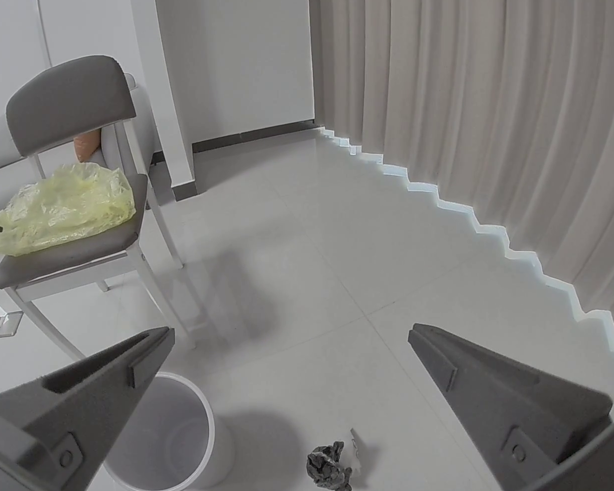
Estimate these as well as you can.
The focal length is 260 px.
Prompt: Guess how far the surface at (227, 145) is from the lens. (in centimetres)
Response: Roughly 197.5 centimetres

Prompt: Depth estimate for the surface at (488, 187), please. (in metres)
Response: Roughly 0.944 metres

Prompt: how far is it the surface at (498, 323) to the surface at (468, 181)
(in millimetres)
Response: Roughly 646 millimetres

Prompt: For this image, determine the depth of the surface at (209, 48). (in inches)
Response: Roughly 57.1 inches

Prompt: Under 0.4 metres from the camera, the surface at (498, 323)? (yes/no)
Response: No

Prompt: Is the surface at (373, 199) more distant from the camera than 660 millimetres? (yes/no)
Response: Yes

